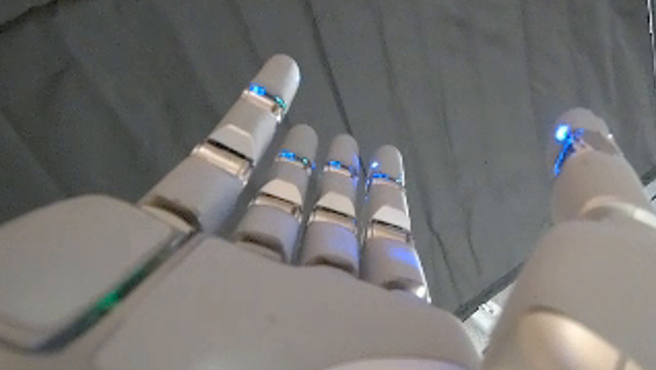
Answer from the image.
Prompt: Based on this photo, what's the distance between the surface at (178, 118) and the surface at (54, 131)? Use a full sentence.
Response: The segment joining the surface at (178, 118) and the surface at (54, 131) has a length of 133 millimetres.

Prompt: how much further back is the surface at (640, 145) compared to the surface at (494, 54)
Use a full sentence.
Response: How much farther the surface at (640, 145) is than the surface at (494, 54) from the camera: 231 millimetres.

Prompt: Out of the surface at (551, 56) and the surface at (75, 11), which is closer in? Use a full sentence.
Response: Looking at the surface at (551, 56) and the surface at (75, 11), the camera sits closer to the surface at (75, 11).

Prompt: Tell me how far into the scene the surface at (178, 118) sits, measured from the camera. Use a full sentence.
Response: From the lens, the surface at (178, 118) is about 668 millimetres away.

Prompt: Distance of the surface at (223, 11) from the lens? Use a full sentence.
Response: In this image, the depth of the surface at (223, 11) is roughly 643 millimetres.

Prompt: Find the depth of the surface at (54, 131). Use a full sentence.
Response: The surface at (54, 131) lies at roughly 625 millimetres from the camera.

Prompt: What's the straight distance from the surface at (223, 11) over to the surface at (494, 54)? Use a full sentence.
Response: The surface at (223, 11) and the surface at (494, 54) sit about 489 millimetres from each other.

